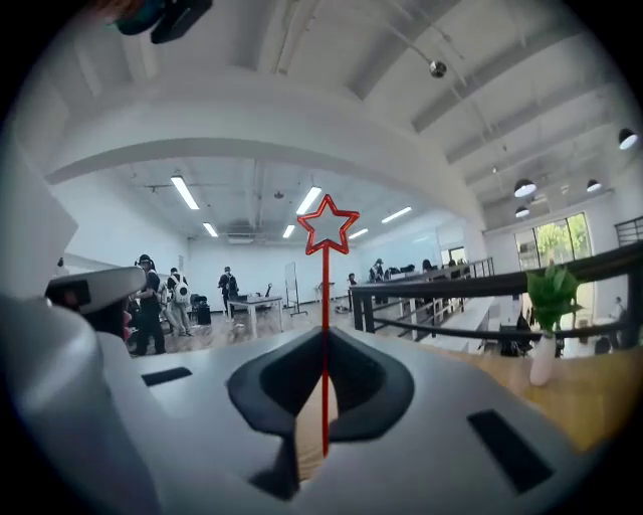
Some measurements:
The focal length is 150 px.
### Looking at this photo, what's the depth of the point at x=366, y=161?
roughly 1.435 meters

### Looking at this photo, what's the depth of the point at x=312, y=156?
roughly 1.217 meters

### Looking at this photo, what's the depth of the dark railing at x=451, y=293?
roughly 0.545 meters

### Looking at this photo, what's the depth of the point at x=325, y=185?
roughly 4.017 meters

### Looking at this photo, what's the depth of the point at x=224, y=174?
roughly 2.740 meters

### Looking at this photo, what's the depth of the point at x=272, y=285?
roughly 5.846 meters

